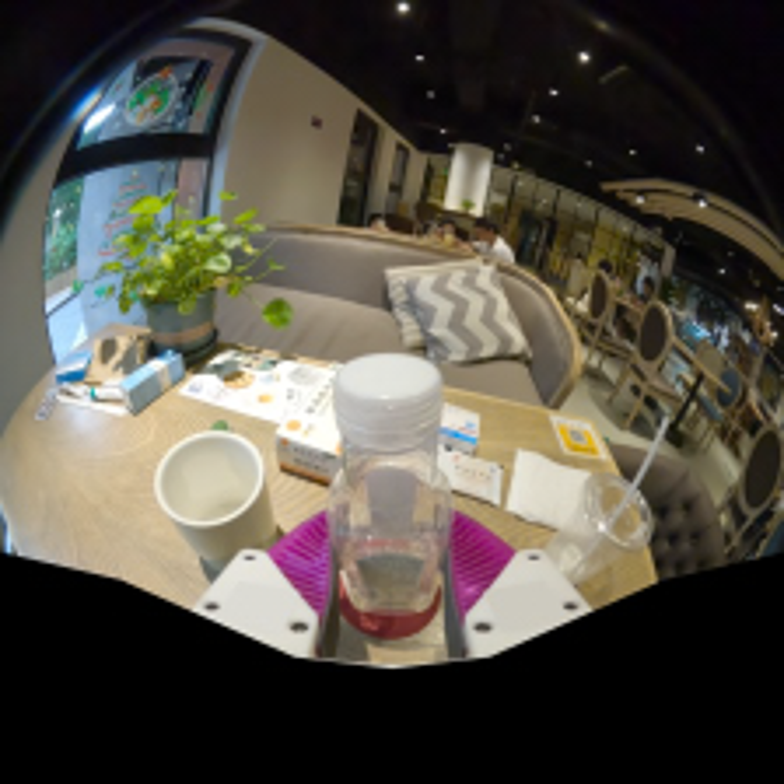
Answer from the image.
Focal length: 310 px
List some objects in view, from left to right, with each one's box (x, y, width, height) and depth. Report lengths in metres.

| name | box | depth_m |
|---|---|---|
| potted green plant | [74, 189, 216, 175] | 0.314 |
| blue tissue pack | [119, 350, 67, 63] | 0.326 |
| white cup | [154, 430, 122, 140] | 0.219 |
| gray sofa | [217, 224, 364, 182] | 1.319 |
| cardboard box | [276, 385, 67, 98] | 0.281 |
| gray chevron pillow | [406, 266, 126, 98] | 1.052 |
| cardboard box | [438, 402, 42, 53] | 0.383 |
| white napkin | [508, 452, 80, 76] | 0.336 |
| clear plastic cup | [546, 472, 108, 112] | 0.183 |
| yellow square card | [550, 416, 56, 42] | 0.446 |

